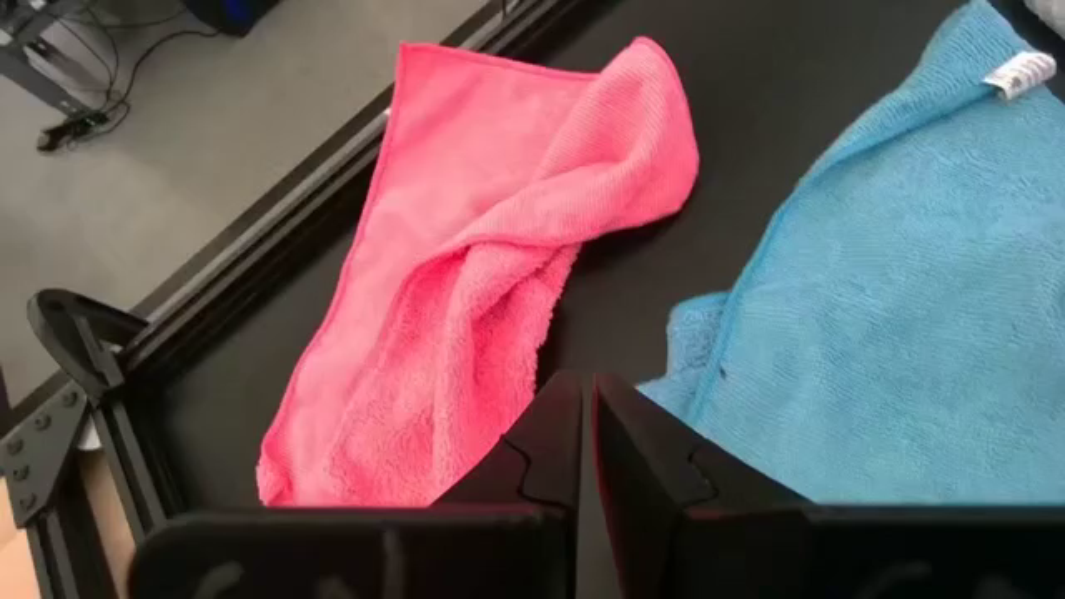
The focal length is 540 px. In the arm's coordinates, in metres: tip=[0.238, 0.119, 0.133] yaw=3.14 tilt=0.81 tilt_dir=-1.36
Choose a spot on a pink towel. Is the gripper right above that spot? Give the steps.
Pink towel: at (483, 265)
Where the gripper would land: (633, 481)
Error right in the picture: about -0.063 m
Error up in the picture: about 0.100 m
Picture right, in the arm's axes = (cos(yaw), sin(yaw)) = (cos(3.14), sin(3.14)) = (-1.000, 0.002)
Picture up, in the arm's axes = (-sin(yaw), cos(yaw)) = (-0.002, -1.000)
Move = error right * picture right + error up * picture up = -0.063 * (-1.000, 0.002) + 0.100 * (-0.002, -1.000) = (0.063, -0.100) m
New position = tip + move = (0.238, 0.119) + (0.063, -0.100) = (0.301, 0.019) m
Length of the move = sqrt(0.063^2 + (-0.100)^2) = 0.118 m
Lined up (within 0.02 m)? 0.118 >= 0.02, so no
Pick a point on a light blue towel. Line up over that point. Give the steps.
Light blue towel: at (901, 316)
Where the gripper would land: (633, 481)
Error right in the picture: about 0.121 m
Error up in the picture: about 0.063 m
Picture right, in the arm's axes = (cos(yaw), sin(yaw)) = (cos(3.14), sin(3.14)) = (-1.000, 0.002)
Picture up, in the arm's axes = (-sin(yaw), cos(yaw)) = (-0.002, -1.000)
Move = error right * picture right + error up * picture up = 0.121 * (-1.000, 0.002) + 0.063 * (-0.002, -1.000) = (-0.121, -0.063) m
New position = tip + move = (0.238, 0.119) + (-0.121, -0.063) = (0.117, 0.056) m
Length of the move = sqrt((-0.121)^2 + (-0.063)^2) = 0.136 m
Lined up already (within 0.02 m)? 0.136 >= 0.02, so no
